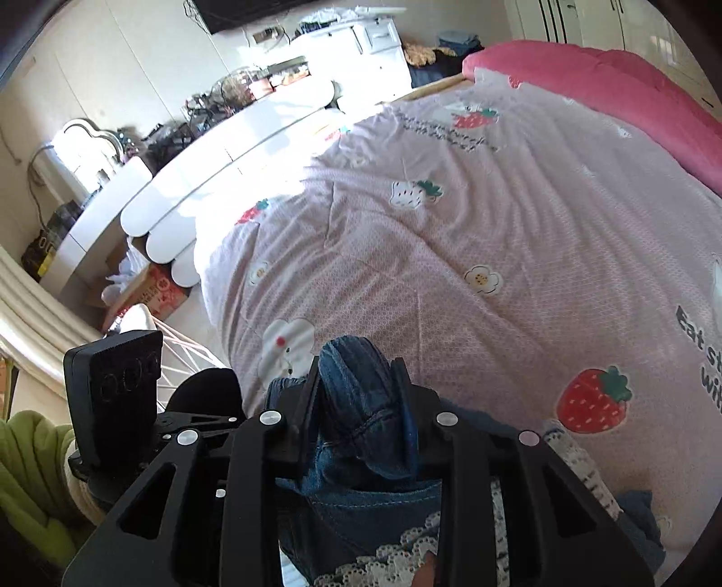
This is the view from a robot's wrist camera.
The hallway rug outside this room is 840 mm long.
Query: Estimate depth: the point at column 215, row 180. Reply in plain English.
Result: From where the picture was taken, the point at column 215, row 180 is about 107 cm away.
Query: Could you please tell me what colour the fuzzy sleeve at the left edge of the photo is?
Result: The fuzzy sleeve is green.
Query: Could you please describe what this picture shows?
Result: A black gripper is holding a piece of blue denim with lace trim over a bed, with cluttered white furniture along the wall behind it.
Query: How far off is the spot at pixel column 433, row 528 from the spot at pixel column 330, row 178? Reply in plain English.
Result: Taking depth into account, the spot at pixel column 330, row 178 and the spot at pixel column 433, row 528 are 44 cm apart.
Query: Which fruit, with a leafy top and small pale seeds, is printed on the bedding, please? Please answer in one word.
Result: Strawberry
Query: Estimate the distance from the camera to the cluttered dresser at column 288, row 73. Reply in plain English.
Result: The estimated depth of the cluttered dresser at column 288, row 73 from the camera is 102 cm.
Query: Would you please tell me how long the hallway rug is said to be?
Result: The hallway rug is said to be 840 mm long.
Query: how far between the cluttered dresser at column 288, row 73 and the point at column 215, row 180
Reply in plain English.
Result: The distance from the cluttered dresser at column 288, row 73 to the point at column 215, row 180 is 67 cm.
